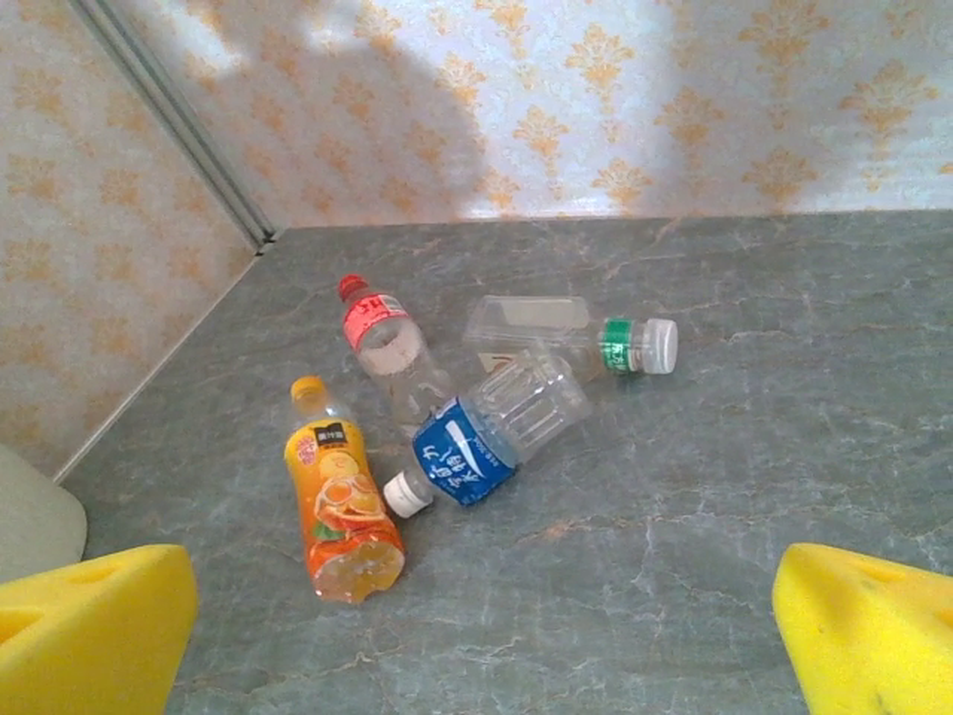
To fit around the blue-labelled bottle at x=495, y=425, the fingers should spread 6.7 cm.
Measured from the camera, the blue-labelled bottle at x=495, y=425 is 39.4 cm away.
Measured end to end, the blue-labelled bottle at x=495, y=425 is approximately 16.2 cm.
